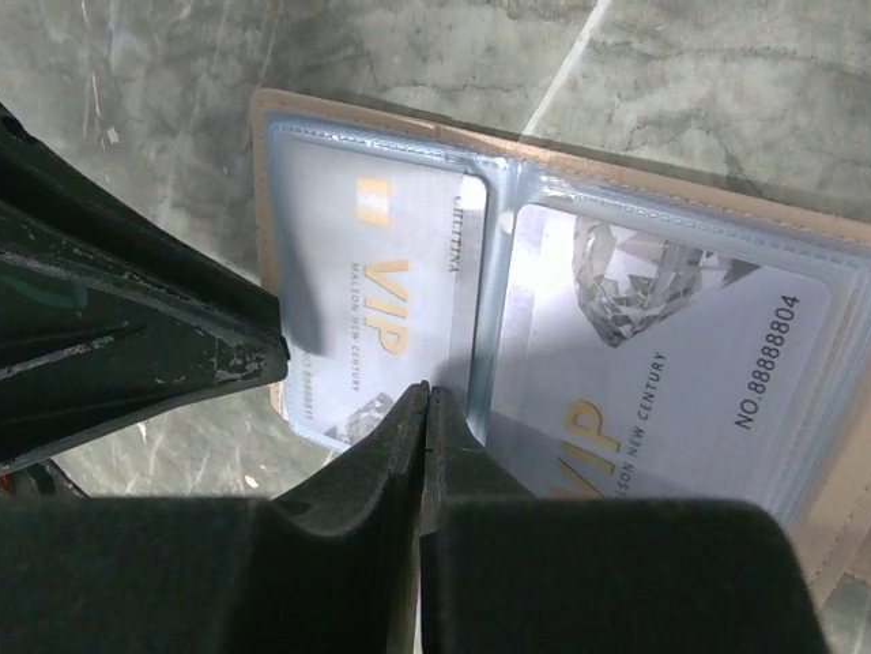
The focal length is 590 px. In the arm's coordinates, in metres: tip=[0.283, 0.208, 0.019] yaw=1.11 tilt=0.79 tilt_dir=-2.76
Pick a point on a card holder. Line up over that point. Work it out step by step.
Card holder: at (692, 339)
Where the gripper would land: (451, 384)
Error right in the picture: about 0.060 m
Error up in the picture: about 0.032 m
Picture right, in the arm's axes = (cos(yaw), sin(yaw)) = (cos(1.11), sin(1.11)) = (0.445, 0.896)
Picture up, in the arm's axes = (-sin(yaw), cos(yaw)) = (-0.896, 0.445)
Move = error right * picture right + error up * picture up = 0.060 * (0.445, 0.896) + 0.032 * (-0.896, 0.445) = (-0.002, 0.068) m
Target = tip + move = (0.283, 0.208) + (-0.002, 0.068) = (0.281, 0.276) m
Distance to move = sqrt((-0.002)^2 + 0.068^2) = 0.068 m
Lined up already (within 0.02 m)? 0.068 >= 0.02, so no
